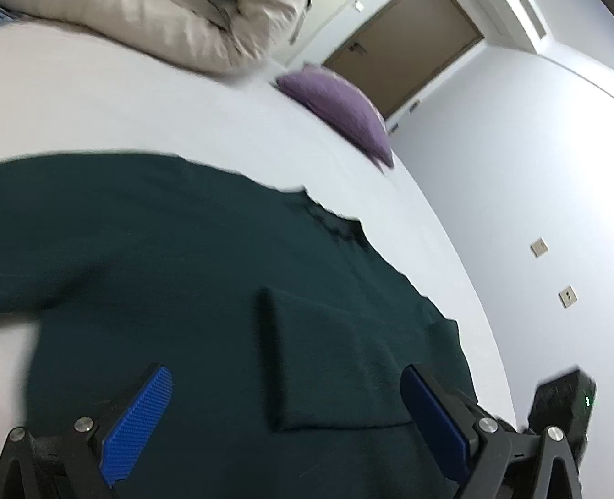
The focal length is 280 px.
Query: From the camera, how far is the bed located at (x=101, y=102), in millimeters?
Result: Somewhere near 224 millimeters.
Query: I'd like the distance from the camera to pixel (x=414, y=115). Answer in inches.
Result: Maybe 97 inches.
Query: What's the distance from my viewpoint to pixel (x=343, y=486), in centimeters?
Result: I'd say 14 centimeters.
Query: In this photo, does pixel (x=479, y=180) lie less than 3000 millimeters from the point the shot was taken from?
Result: Yes
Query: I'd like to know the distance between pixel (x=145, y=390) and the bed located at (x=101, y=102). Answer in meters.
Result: ~0.32 meters
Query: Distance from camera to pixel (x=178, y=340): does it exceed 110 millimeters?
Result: Yes
